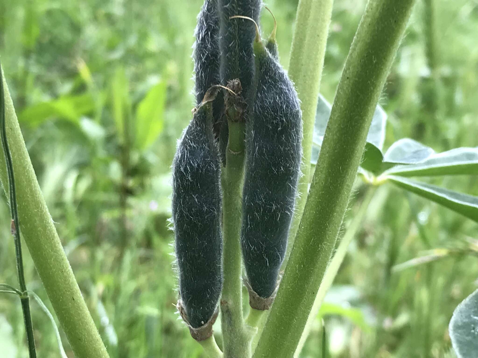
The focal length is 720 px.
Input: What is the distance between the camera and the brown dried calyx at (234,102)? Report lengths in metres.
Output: 0.13 meters
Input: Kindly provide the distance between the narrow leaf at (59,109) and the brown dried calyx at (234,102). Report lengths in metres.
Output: 0.23 meters
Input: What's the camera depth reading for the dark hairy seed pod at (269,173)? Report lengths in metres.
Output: 0.13 meters
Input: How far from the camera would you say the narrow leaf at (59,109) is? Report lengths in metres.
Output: 0.34 meters
